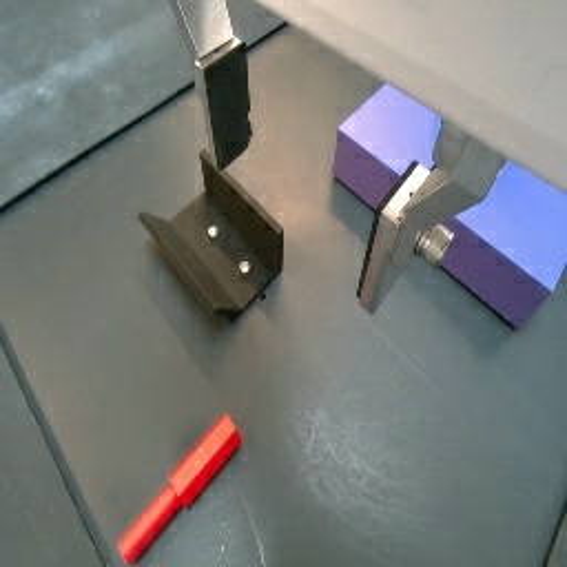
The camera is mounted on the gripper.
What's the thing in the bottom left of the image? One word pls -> Peg
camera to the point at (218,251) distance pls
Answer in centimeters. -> Around 36.4 centimetres.
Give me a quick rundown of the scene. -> Two gripper fingers reach in from the top over a dark grey, scuffed surface. Below and around them are a black cradle with two screws, a purple-blue block on the right and a red stepped peg at the lower left.
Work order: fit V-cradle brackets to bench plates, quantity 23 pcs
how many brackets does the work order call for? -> 23 pcs
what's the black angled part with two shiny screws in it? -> It looks like a V-shaped cradle or bracket.
